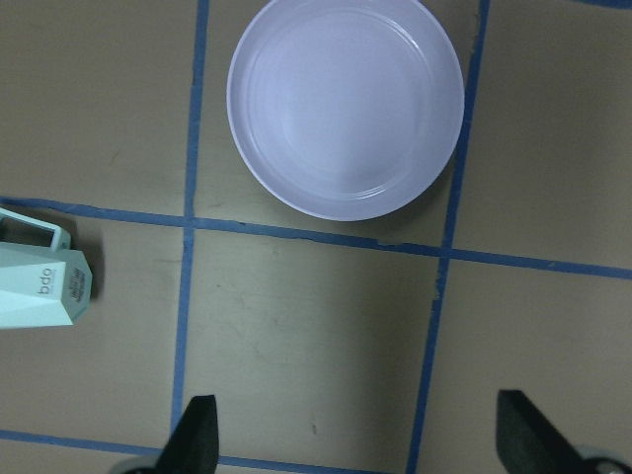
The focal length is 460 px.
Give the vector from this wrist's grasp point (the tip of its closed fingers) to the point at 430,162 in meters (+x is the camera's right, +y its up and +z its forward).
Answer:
(0.086, 0.125, 0.246)

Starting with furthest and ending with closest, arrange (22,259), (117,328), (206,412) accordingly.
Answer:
(117,328) > (22,259) > (206,412)

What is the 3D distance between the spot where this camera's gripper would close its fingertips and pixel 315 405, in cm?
32.1

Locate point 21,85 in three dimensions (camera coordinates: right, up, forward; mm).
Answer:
(-266, 137, 408)

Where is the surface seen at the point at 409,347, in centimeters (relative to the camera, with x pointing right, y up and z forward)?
(9.0, -10.7, 45.2)

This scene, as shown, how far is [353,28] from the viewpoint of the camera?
1.308 feet

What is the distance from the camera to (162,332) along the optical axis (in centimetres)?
44.7

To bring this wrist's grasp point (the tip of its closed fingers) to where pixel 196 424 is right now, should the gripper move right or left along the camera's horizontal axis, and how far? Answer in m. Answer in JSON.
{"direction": "left", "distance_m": 0.046}

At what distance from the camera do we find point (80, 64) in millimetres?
405

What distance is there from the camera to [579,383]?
461 mm

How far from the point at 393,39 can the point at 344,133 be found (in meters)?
0.091

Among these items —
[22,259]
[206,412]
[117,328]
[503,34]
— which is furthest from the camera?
[117,328]

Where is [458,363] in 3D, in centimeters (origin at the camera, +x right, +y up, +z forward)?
(13.9, -12.5, 45.6)

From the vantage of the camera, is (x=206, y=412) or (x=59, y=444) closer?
(x=206, y=412)

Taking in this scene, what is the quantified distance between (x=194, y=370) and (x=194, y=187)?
7.14 inches

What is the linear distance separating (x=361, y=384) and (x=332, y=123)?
0.256m

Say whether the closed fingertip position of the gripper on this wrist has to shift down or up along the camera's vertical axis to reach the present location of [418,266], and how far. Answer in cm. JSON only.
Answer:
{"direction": "up", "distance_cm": 3.1}

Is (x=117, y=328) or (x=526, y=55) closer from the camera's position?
(x=526, y=55)

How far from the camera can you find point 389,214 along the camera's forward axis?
16.95 inches

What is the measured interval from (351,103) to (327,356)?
24.3 cm

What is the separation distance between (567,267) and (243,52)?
14.11 inches

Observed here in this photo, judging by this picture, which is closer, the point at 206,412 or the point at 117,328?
the point at 206,412

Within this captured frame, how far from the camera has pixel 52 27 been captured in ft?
1.312

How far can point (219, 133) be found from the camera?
0.417m

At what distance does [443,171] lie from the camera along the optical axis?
425mm

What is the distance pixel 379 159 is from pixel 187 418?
12.88 inches

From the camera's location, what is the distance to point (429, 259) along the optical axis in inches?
17.25
